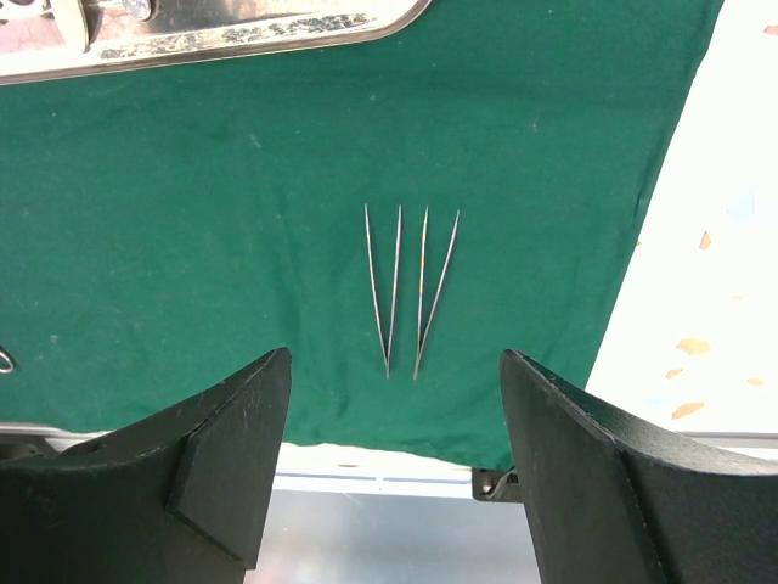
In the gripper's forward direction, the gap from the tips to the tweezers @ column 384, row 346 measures 95 mm.
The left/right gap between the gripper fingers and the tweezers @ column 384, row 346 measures 8 mm left.
